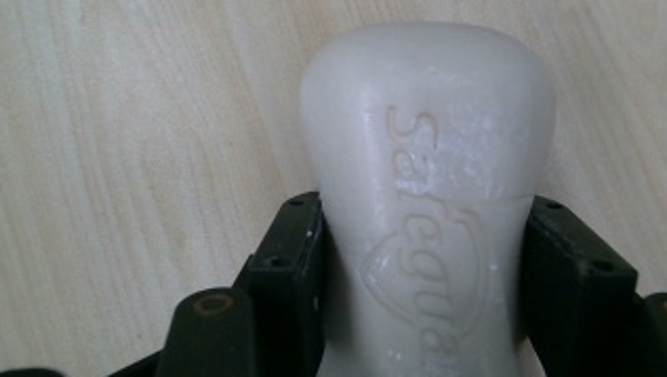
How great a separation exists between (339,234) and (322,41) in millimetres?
92

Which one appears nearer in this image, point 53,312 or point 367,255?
point 367,255

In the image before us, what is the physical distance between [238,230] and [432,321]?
9.3 cm

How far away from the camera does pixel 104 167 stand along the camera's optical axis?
149mm

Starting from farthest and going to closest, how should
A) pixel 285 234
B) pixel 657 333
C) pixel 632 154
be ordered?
1. pixel 632 154
2. pixel 285 234
3. pixel 657 333

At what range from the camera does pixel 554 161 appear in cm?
14.4

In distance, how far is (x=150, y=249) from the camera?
0.487 feet

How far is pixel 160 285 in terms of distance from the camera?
0.487ft

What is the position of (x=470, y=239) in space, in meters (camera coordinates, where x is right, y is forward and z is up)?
(0.020, 0.066, -0.007)

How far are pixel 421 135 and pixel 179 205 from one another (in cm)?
10.3

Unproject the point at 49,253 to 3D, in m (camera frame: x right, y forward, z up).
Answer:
(-0.088, 0.150, -0.020)

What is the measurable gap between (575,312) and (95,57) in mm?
151

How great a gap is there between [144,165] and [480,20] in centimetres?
11.7

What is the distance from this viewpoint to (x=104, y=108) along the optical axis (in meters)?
0.149

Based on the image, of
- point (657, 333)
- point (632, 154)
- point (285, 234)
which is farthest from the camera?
point (632, 154)

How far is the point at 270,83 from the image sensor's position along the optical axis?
0.484ft

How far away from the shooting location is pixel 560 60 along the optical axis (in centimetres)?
14.4

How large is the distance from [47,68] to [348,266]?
0.130 m

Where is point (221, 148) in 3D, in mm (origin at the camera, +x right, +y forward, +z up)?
(-35, 148, 13)

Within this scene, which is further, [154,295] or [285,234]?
[154,295]

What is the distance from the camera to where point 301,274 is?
6.9 centimetres

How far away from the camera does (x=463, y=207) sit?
2.59 inches

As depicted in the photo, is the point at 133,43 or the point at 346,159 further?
the point at 133,43
